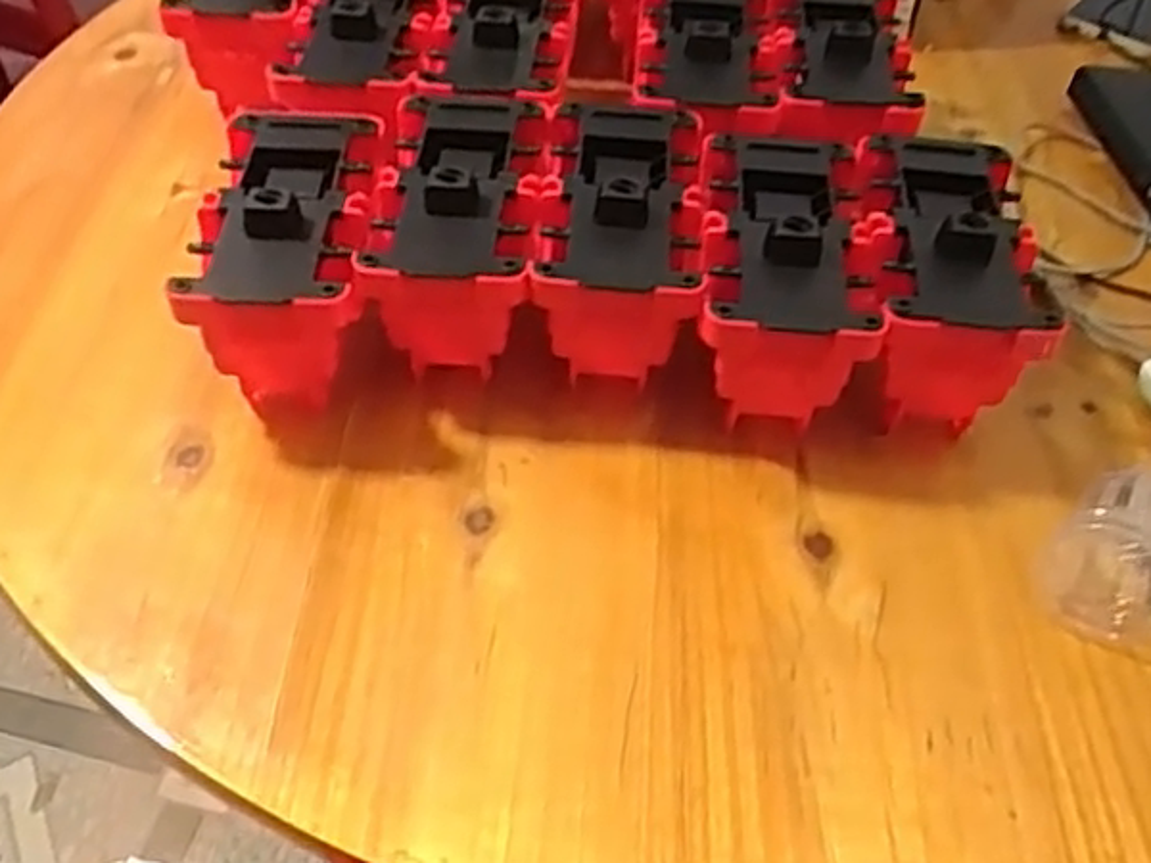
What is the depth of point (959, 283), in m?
0.543
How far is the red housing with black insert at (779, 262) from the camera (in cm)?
57.8
